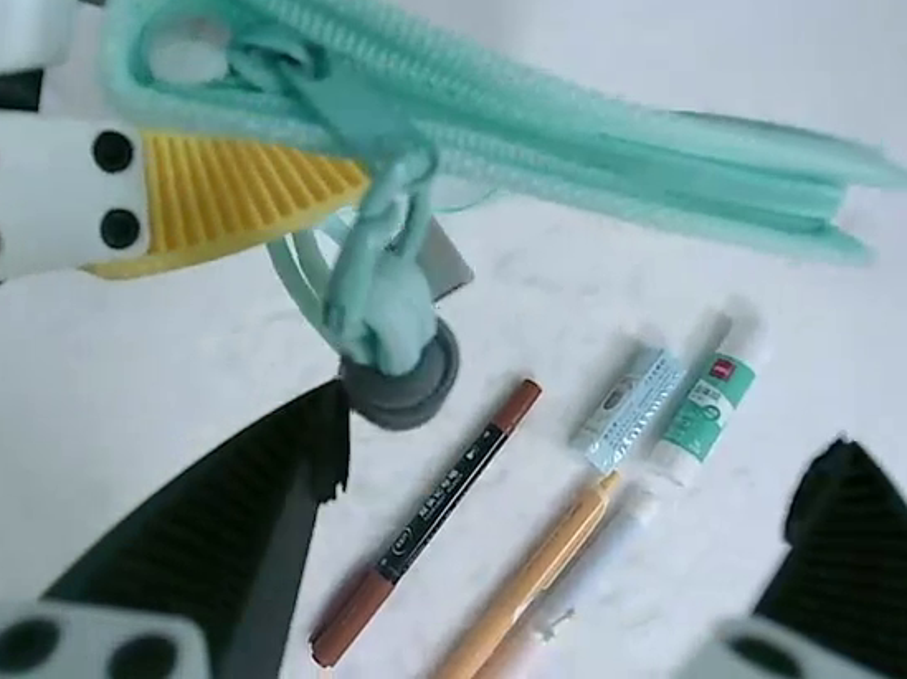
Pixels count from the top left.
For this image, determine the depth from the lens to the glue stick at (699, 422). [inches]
Looks like 13.4 inches.
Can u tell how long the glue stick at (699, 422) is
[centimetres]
It's 8.8 centimetres long.
